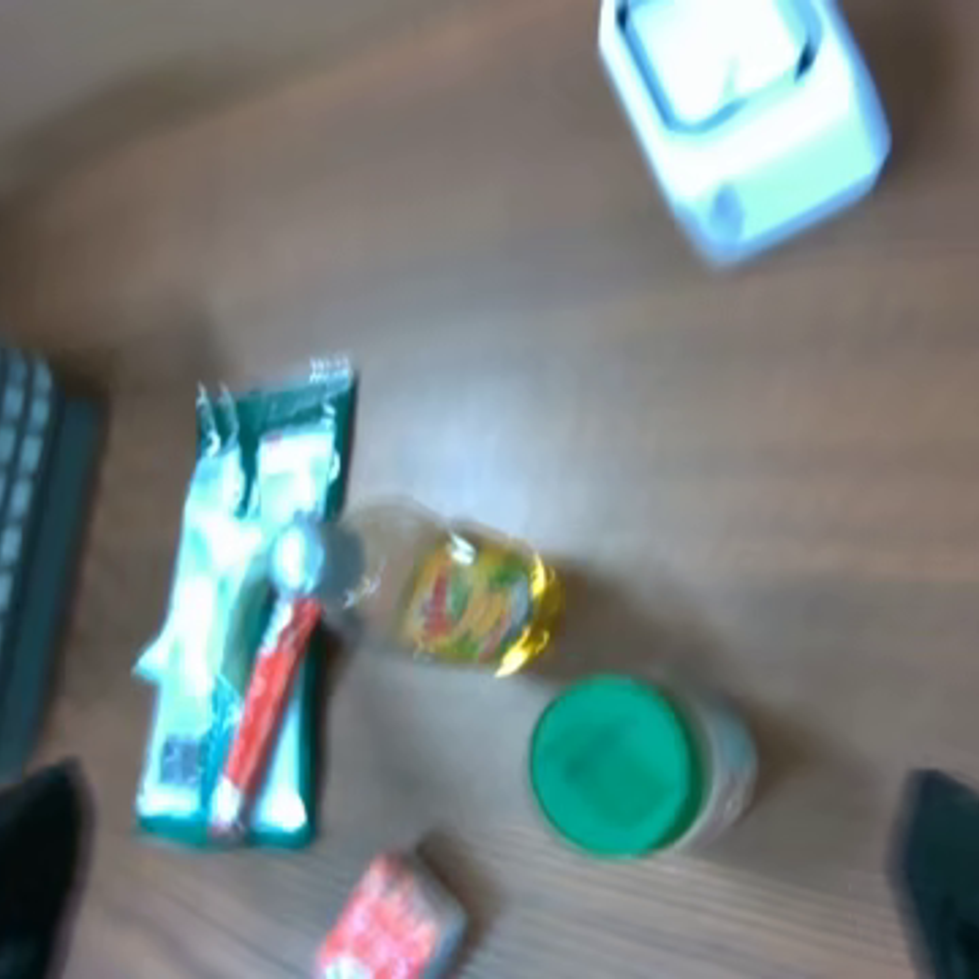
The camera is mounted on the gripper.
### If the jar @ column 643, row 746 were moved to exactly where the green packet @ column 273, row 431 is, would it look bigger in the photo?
no

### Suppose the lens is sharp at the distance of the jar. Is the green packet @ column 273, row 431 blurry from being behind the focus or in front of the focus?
behind the focus

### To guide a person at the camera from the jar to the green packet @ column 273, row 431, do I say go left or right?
left

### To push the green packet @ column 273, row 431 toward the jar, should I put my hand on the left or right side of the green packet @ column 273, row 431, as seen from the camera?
left

